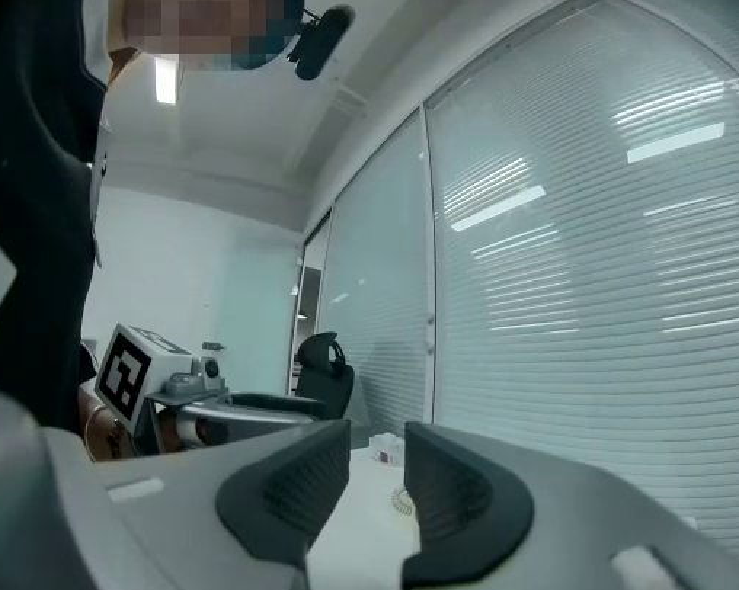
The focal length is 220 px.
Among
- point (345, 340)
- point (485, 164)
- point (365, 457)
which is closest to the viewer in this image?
point (365, 457)

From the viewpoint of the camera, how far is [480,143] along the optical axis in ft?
2.139

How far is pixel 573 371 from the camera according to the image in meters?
0.323

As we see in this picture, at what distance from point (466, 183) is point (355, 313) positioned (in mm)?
763

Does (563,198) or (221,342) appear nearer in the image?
(563,198)

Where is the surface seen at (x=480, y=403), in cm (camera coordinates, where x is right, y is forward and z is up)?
(28.5, 48.1, -27.3)

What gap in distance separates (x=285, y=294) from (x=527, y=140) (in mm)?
2376

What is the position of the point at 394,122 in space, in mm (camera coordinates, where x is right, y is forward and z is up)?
(146, 1190, 1071)

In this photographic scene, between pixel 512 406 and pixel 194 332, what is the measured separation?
247.4 centimetres

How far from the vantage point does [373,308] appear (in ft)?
3.281

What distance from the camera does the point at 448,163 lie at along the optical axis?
0.772 metres

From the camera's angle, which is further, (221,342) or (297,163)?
(297,163)

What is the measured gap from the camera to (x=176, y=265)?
72.30 inches

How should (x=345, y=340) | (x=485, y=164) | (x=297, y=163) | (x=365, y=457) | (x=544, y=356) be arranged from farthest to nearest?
(x=297, y=163) → (x=345, y=340) → (x=485, y=164) → (x=365, y=457) → (x=544, y=356)

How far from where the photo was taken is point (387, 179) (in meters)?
1.151

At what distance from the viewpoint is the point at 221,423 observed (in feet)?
0.410

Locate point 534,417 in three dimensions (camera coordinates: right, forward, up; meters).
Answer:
(0.359, 0.361, -0.260)

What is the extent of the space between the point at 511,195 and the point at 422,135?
2.137 feet

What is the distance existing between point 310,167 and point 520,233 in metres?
2.956

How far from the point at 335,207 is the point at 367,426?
65.53 inches

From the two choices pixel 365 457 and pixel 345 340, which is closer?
pixel 365 457

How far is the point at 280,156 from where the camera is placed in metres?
2.549

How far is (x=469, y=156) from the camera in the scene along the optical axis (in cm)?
69.0
